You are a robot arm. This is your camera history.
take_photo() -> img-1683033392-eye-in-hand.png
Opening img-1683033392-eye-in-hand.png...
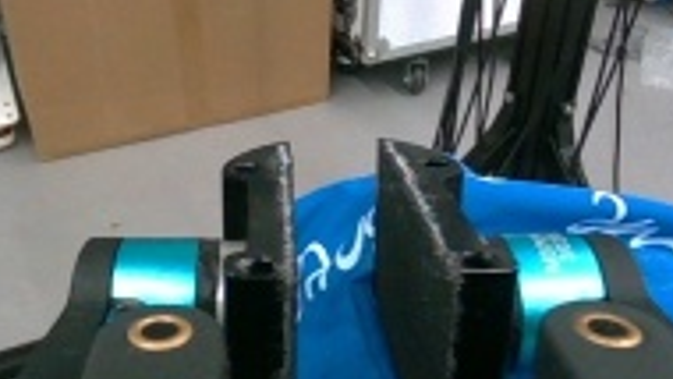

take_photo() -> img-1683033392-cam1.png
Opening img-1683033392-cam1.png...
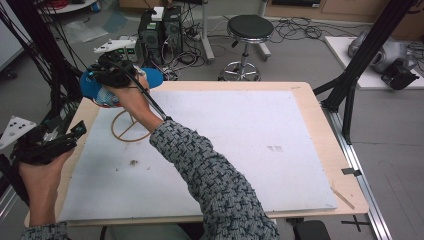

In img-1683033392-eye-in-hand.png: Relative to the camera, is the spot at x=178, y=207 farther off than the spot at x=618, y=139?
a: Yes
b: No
b
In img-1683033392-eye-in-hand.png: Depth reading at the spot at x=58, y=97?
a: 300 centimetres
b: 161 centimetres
b
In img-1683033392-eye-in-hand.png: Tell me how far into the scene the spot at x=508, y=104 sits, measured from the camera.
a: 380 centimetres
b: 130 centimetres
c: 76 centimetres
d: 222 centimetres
b
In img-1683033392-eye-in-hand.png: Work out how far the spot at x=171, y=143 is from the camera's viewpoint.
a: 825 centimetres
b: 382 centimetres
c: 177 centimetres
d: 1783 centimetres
c
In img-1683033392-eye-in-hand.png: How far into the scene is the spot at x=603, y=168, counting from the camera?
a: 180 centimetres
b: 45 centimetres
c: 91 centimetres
a
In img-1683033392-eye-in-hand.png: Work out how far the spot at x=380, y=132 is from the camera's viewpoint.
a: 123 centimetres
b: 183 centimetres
b
